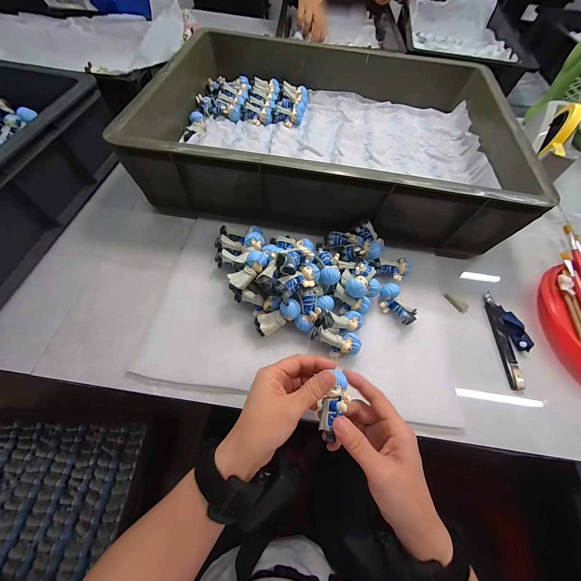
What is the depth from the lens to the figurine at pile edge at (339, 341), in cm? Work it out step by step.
Opposite edges: (310, 336), (360, 348)
True span across the line of sight ≈ 6.6 cm
Span in pixels = sqrt((360 - 310)^2 + (348 - 336)^2) = 51 px
Focal length ≈ 250 px
Depth = focal length * true span / span in pixels = 250 * 6.6 / 51 = 32.4 cm
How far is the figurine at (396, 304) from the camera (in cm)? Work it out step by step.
Opposite edges: (381, 287), (410, 324)
True span across the line of sight ≈ 6.6 cm
Span in pixels = sqrt((410 - 381)^2 + (324 - 287)^2) = 47 px
Depth = focal length * true span / span in pixels = 250 * 6.6 / 47 = 35.1 cm
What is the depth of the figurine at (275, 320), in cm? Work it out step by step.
Opposite edges: (256, 328), (300, 306)
True span across the line of sight ≈ 6.3 cm
Span in pixels = sqrt((300 - 256)^2 + (328 - 306)^2) = 49 px
Depth = focal length * true span / span in pixels = 250 * 6.3 / 49 = 32.1 cm
